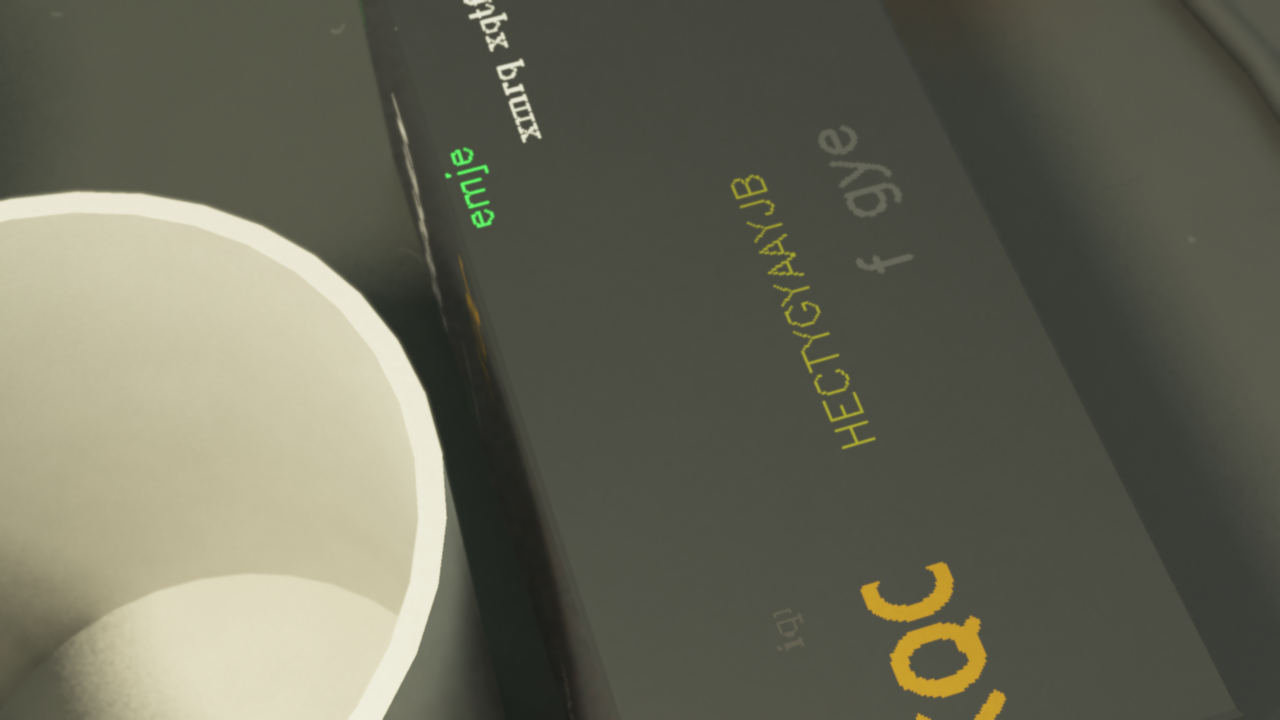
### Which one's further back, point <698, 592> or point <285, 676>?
point <285, 676>

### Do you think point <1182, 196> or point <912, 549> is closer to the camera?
point <912, 549>

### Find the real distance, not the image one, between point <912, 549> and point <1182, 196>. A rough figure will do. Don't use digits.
seventeen centimetres

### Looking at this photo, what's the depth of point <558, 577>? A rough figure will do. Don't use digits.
twenty-three centimetres

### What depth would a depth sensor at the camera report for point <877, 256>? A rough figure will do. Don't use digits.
twenty-three centimetres

